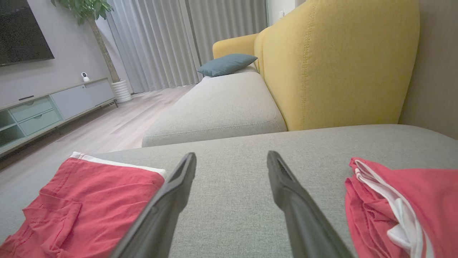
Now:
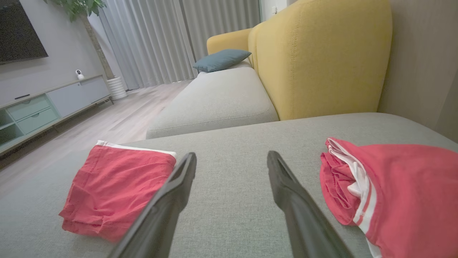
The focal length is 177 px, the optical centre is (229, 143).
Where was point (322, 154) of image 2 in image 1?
[347, 180]
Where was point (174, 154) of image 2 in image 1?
[163, 172]
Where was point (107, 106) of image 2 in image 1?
[112, 109]
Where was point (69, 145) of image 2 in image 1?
[69, 148]
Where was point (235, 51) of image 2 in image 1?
[241, 56]
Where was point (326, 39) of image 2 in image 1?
[344, 39]
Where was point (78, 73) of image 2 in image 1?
[84, 75]
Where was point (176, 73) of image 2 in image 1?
[181, 77]
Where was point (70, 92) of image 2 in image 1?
[74, 94]
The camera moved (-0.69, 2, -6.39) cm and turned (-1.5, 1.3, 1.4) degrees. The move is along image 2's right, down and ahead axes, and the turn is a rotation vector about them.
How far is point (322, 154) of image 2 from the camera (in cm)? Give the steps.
In image 1: (347, 180)
Lens distortion: small
With the camera's turn undone = (347, 180) rotated by (1.5, -1.3, -1.4) degrees = (342, 172)
Shift in x = 342 − 322 = 20 px
Pixels from centre = 342 − 229 = 113 px
Depth = (focal length × move right − pixels from centre × move ahead) / shift = (177 × (-0.69) − 113 × (-6.39)) / 20 = (-122.13 − (-722.07)) / 20 = 599.94 / 20 = 30.0 cm
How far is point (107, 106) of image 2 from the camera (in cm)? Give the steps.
In image 1: (112, 109)
Lens distortion: small
With the camera's turn undone = (112, 109) rotated by (1.5, -1.3, -1.4) degrees = (105, 107)
Shift in x = 105 − 107 = -2 px, too small to triangulate
Estimated depth ≈ 286.8 cm
